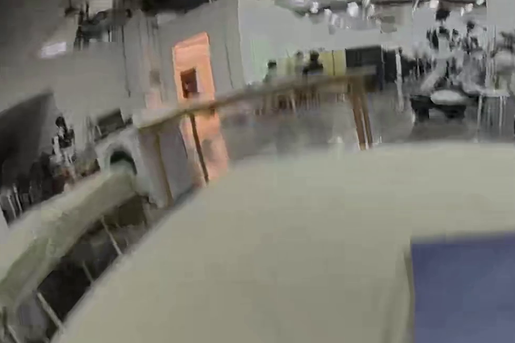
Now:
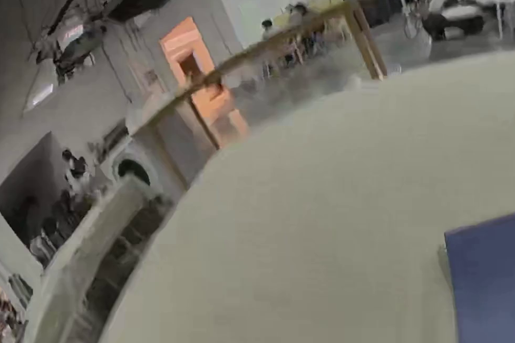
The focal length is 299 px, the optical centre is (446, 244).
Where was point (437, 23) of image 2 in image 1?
[423, 104]
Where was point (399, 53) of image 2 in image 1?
[385, 123]
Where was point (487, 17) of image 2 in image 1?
[469, 105]
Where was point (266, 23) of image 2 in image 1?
[271, 63]
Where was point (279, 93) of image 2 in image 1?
[270, 134]
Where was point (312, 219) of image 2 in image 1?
[321, 232]
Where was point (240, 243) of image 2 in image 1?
[258, 238]
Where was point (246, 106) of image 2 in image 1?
[232, 138]
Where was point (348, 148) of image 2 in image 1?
[347, 193]
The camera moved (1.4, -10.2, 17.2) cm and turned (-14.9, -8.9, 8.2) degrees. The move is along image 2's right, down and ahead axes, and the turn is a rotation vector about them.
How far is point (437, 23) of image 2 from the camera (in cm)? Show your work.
Same point in image 1: (423, 104)
Lens distortion: too large to triangulate
Estimated depth: about 272.0 cm
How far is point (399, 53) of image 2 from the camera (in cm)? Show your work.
Same point in image 1: (385, 123)
Lens distortion: too large to triangulate
Estimated depth: about 315.6 cm
